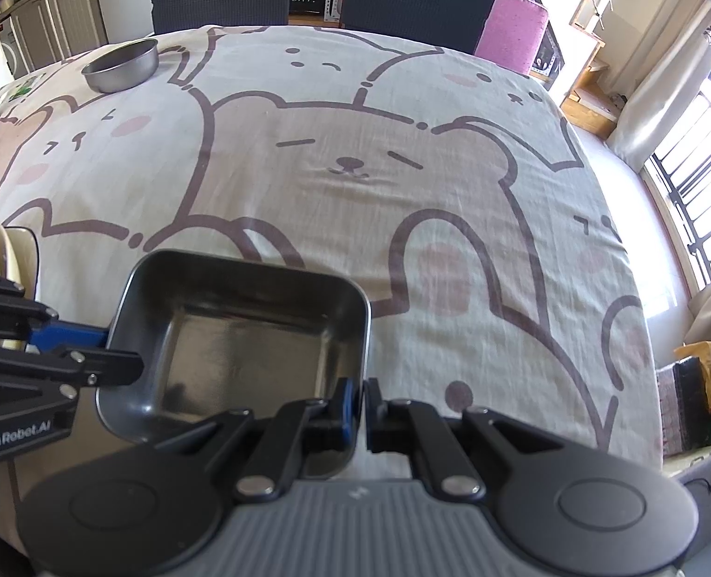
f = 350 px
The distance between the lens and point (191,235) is 24.3 cm.
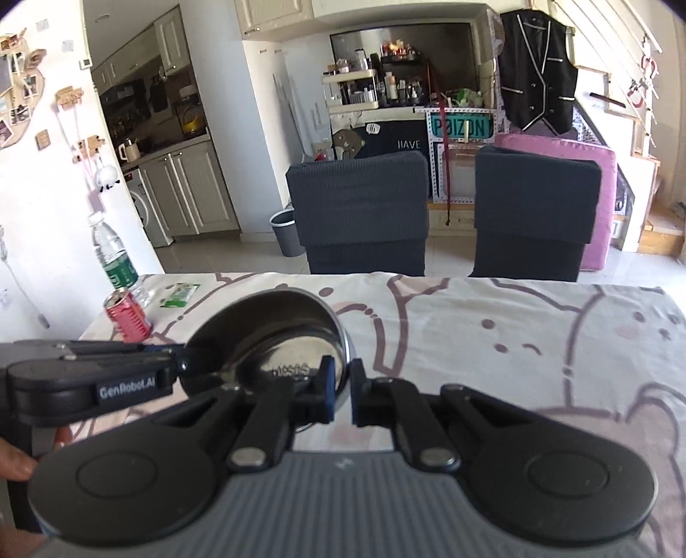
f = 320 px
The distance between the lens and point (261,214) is 228.8 cm.
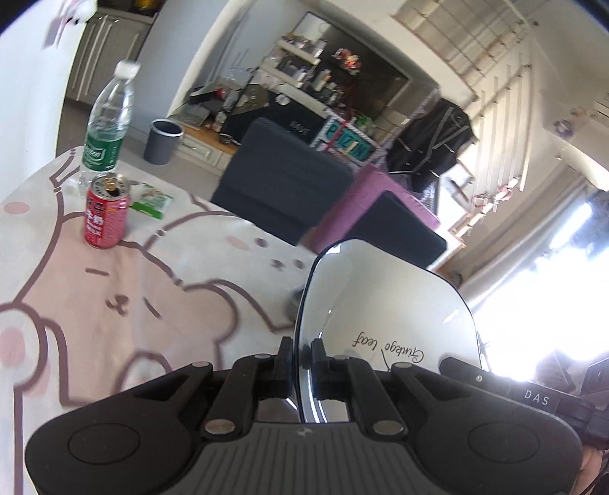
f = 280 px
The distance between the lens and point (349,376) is 9.0 cm.
